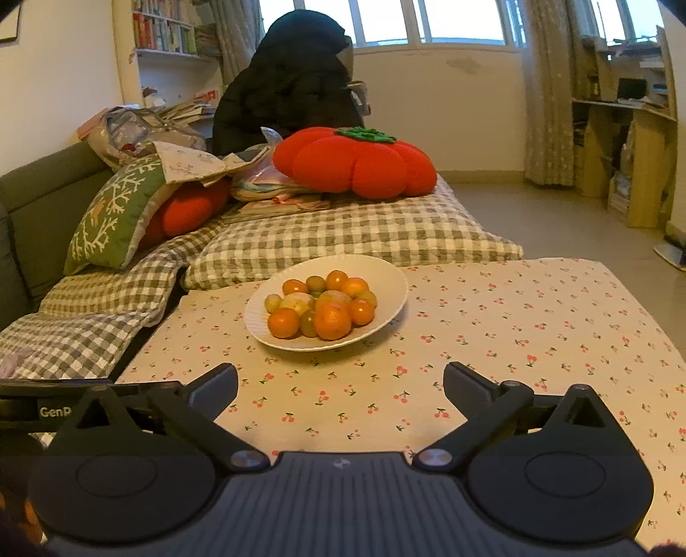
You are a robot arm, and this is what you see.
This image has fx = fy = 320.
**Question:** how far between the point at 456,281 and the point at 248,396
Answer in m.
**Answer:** 0.333 m

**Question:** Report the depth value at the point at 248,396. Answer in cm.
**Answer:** 33.7 cm

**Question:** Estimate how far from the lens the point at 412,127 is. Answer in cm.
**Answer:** 210.5 cm

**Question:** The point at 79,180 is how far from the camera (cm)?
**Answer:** 75.4 cm

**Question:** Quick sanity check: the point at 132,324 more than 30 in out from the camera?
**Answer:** no

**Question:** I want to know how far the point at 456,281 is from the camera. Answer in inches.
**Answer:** 18.1 in

